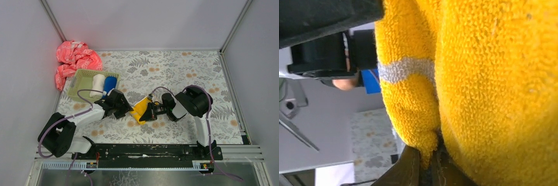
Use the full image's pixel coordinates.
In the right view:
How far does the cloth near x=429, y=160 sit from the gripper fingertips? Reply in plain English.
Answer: Distance from the claw tips to the cloth near x=429, y=160 is estimated at 37 mm.
